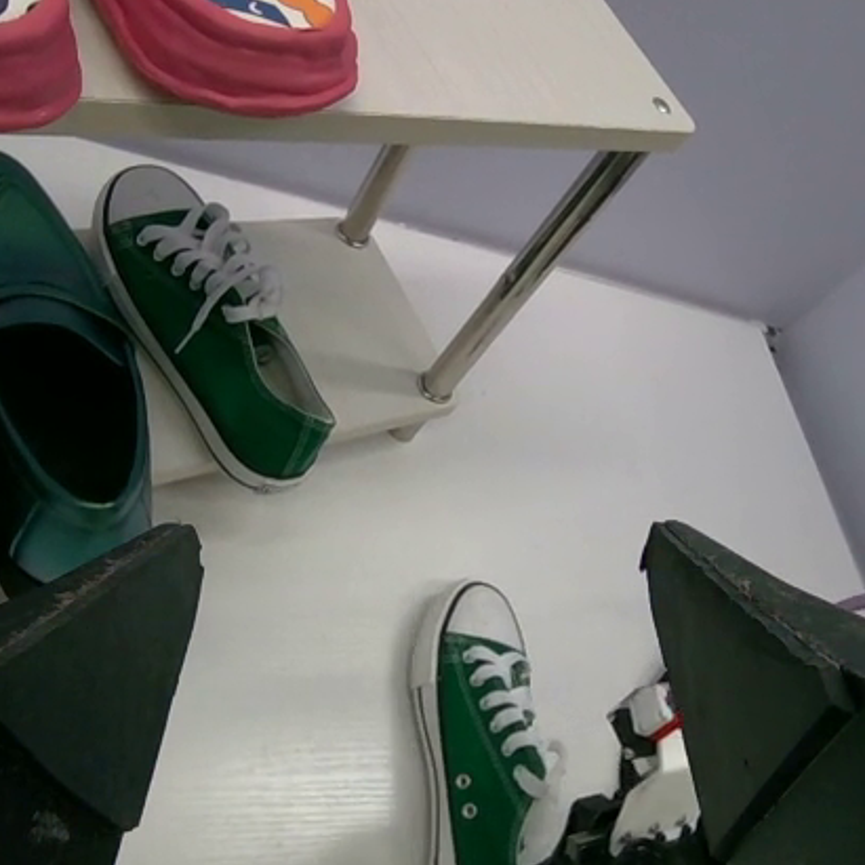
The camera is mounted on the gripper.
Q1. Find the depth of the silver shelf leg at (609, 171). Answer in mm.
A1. 472mm

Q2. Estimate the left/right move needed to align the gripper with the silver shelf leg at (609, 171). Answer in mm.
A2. right by 96mm

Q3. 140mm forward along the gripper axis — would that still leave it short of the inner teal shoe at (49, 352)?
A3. yes

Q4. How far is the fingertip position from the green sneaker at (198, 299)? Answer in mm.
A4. 415mm

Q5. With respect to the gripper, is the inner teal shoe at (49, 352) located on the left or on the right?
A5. left

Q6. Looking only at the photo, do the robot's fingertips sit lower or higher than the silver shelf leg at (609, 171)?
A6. lower

